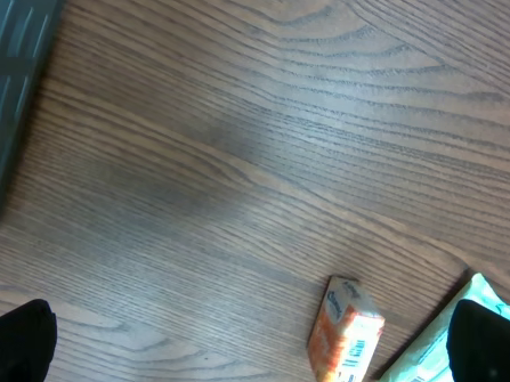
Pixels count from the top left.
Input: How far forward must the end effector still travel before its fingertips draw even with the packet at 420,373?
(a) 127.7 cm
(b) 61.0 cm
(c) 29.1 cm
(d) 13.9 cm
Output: (d) 13.9 cm
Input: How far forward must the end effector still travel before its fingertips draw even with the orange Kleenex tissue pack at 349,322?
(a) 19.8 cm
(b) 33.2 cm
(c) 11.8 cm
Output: (c) 11.8 cm
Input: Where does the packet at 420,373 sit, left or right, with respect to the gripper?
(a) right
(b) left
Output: (a) right
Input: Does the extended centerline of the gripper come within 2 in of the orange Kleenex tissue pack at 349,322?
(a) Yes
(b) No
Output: (b) No
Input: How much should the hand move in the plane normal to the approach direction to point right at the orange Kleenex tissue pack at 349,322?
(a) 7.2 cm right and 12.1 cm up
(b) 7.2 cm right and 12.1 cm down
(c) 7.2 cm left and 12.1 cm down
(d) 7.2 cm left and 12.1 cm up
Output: (b) 7.2 cm right and 12.1 cm down
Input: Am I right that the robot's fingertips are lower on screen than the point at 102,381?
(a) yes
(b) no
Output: (b) no
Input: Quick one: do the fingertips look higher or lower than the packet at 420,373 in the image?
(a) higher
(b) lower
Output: (a) higher
